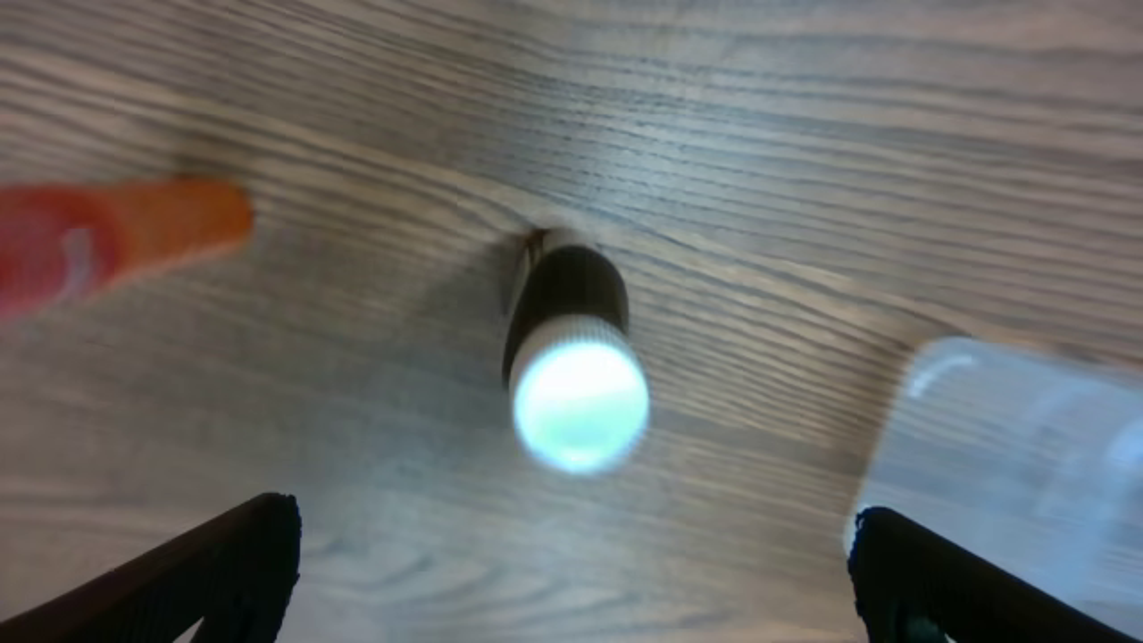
**Question:** Hey, how wide's the white cap at x=577, y=383?
**Answer:** 2.8 centimetres.

**Question:** Can you tell how far the white cap at x=577, y=383 is from the camera?
**Answer:** 11.9 centimetres.

